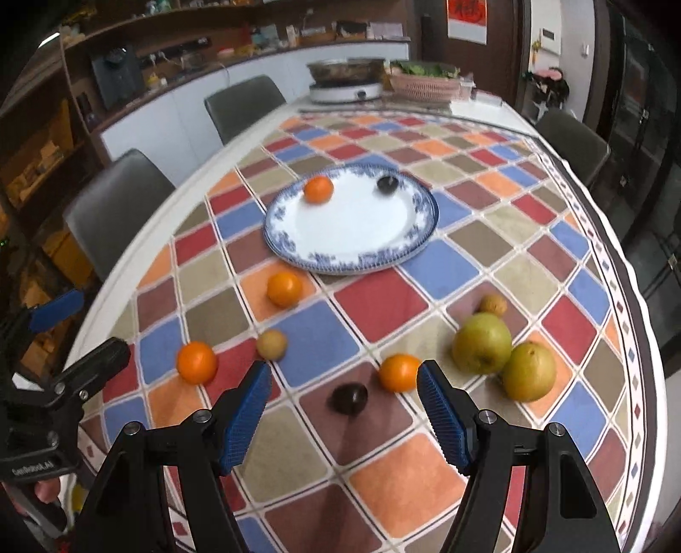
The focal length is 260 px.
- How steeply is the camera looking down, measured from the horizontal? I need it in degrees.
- Roughly 51°
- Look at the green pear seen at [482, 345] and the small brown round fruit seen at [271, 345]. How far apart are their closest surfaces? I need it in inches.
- Roughly 5 in
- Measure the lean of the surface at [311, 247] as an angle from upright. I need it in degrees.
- Roughly 75°
